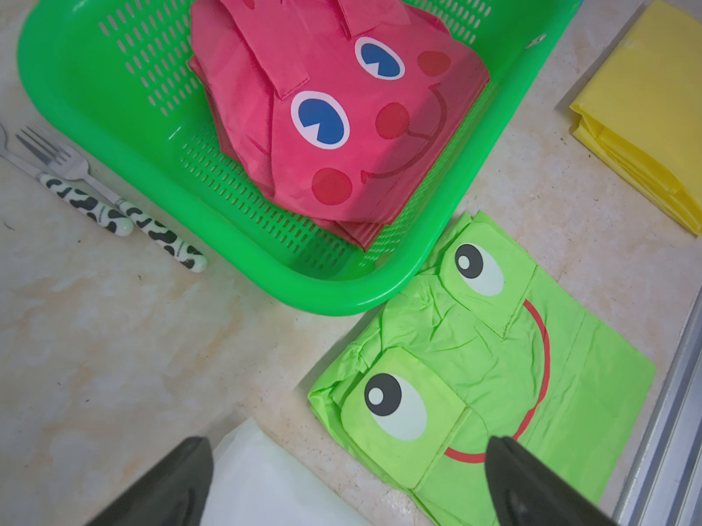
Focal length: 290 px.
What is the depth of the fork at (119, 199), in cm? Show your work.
Real span: about 18.5 cm
Edge pixels: (21, 129), (207, 263)
Apparent span = sqrt((207 - 21)^2 + (263 - 129)^2) = 229 px
Depth = focal length * real span / apparent span = 290 * 18.5 / 229 = 23.4 cm
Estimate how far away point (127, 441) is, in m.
0.205
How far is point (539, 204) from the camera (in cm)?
30.3
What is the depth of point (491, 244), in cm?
25.9
